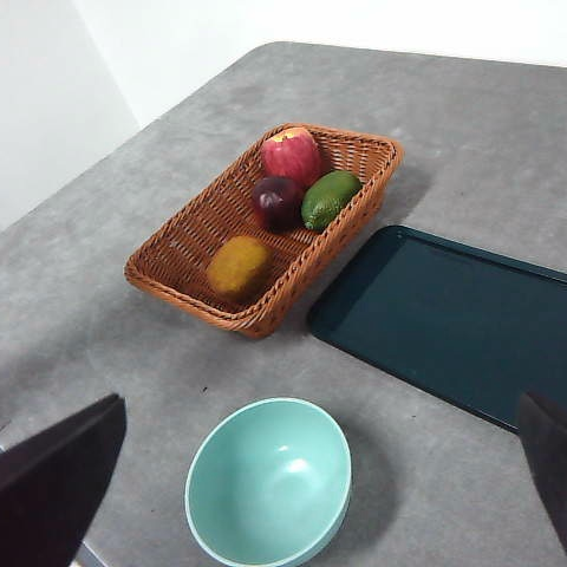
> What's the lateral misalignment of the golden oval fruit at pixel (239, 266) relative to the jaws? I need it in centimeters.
The left-right offset of the golden oval fruit at pixel (239, 266) with respect to the end effector is 8.2 centimeters left.
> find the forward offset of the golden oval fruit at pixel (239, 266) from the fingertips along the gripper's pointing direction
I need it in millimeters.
The forward offset of the golden oval fruit at pixel (239, 266) from the gripper's fingertips along the gripper's pointing direction is 396 millimeters.
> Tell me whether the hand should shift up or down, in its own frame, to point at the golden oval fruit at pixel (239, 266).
To aim directly at the golden oval fruit at pixel (239, 266), the end effector must shift, in its own frame, down.
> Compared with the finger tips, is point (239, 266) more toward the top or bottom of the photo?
Point (239, 266) is closer to the top edge than the finger tips.
